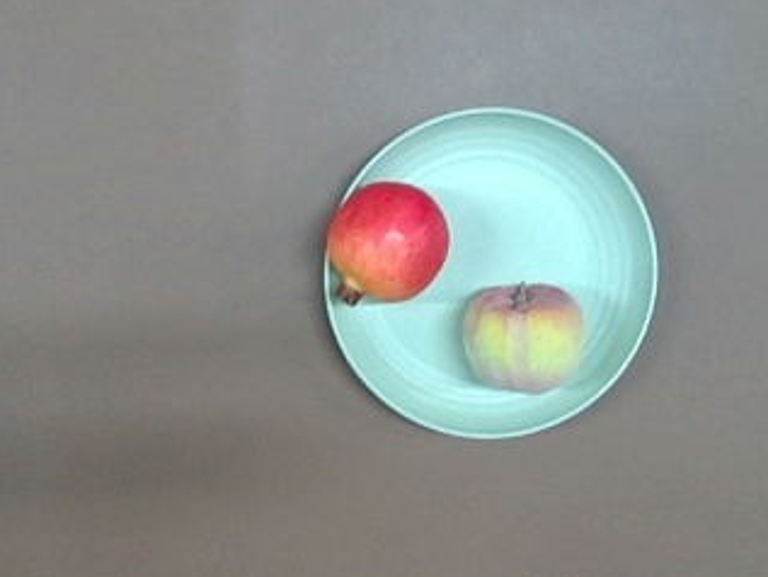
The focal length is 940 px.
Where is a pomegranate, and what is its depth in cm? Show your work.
Location: (391, 226)
Opposite edges: (327, 245), (448, 238)
Apparent size = sqrt((448 - 327)**2 + (245 - 238)**2) = 121 px
True size ~ 7.7 cm
Depth = focal length * true size / apparent size = 940 * 7.7 / 121 = 59.8 cm
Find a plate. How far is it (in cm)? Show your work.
Location: (541, 207)
Opposite edges: (444, 433), (542, 116)
Apparent size = sqrt((542 - 444)**2 + (433 - 116)**2) = 332 px
True size ~ 22.7 cm
Depth = focal length * true size / apparent size = 940 * 22.7 / 332 = 64.3 cm
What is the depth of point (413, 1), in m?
0.64
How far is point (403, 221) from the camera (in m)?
0.59
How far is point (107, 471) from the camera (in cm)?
68.5
